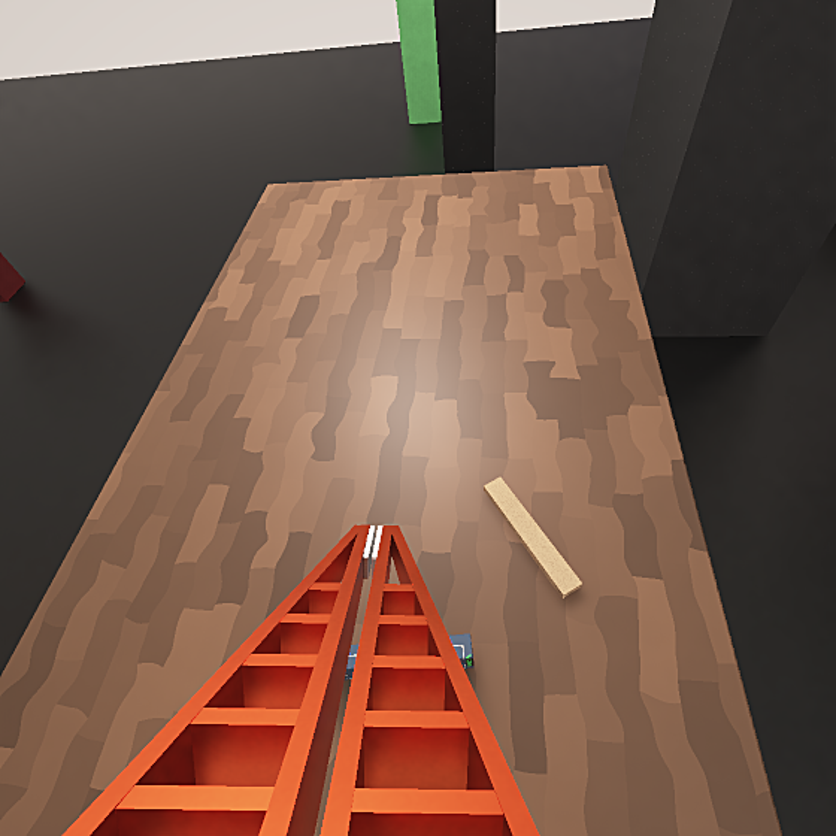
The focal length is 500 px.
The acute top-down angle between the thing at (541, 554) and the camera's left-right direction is 62°.
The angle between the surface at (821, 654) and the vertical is 90°.
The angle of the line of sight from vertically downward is 38°.
